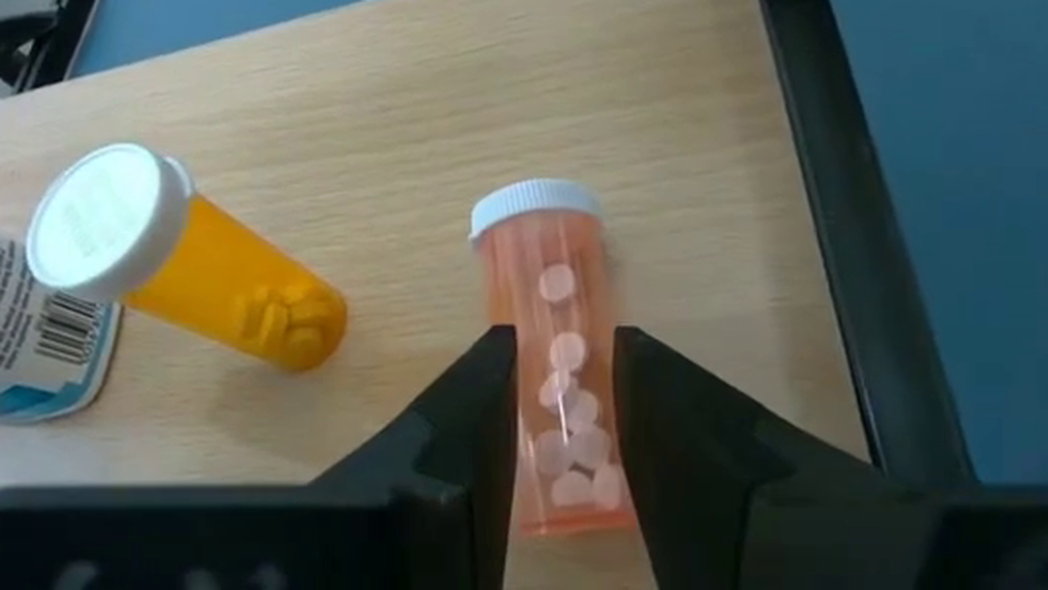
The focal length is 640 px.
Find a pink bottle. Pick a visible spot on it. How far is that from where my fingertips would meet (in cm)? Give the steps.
Where the fingertips would meet: at (567, 354), depth ≈ 11.0 cm
Pink bottle: at (535, 218), depth ≈ 12.4 cm
Ahead = object depth - fingertip depth = 12.4 - 11.0 = 1.4 cm
Right of the fingertips ≈ -0.5 cm
Down from the fingertips ≈ -2.4 cm
Total distance = sqrt(ahead^2 + right^2 + down^2) = sqrt(1.4^2 + (-0.5)^2 + (-2.4)^2) = 2.8 cm
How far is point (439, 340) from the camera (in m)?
0.132
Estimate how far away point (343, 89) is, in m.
0.173
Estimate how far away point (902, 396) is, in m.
0.105
